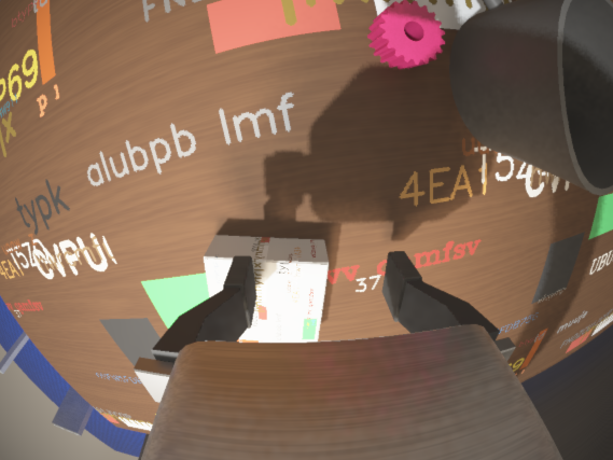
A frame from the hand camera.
Between the gear at (414, 29) and the box at (277, 283), the nearer to the camera turns out to be the gear.
Out of the spot at (345, 28) and the mug at (528, 82), the one further from the camera is the spot at (345, 28).
The camera sees the spot at (307, 14) at a depth of 10 cm.
The camera sees the spot at (561, 354) at a depth of 27 cm.
A string stretched from the mug at (528, 82) to the box at (277, 283) would measure 14 cm.
The camera sees the spot at (307, 93) at a depth of 12 cm.
